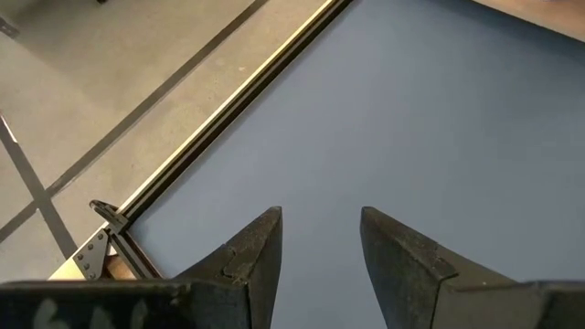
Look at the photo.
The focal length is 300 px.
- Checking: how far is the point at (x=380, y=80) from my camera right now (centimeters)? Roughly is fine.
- Approximately 48 centimeters.
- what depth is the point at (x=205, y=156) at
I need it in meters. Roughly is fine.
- It's about 0.49 meters away.
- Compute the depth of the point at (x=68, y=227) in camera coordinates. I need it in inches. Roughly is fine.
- Looks like 61 inches.
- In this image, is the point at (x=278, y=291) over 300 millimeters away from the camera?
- Yes
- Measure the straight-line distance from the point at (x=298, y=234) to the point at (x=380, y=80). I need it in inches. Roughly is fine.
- I get 11 inches.
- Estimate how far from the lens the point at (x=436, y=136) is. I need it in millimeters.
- 428 millimeters or so.
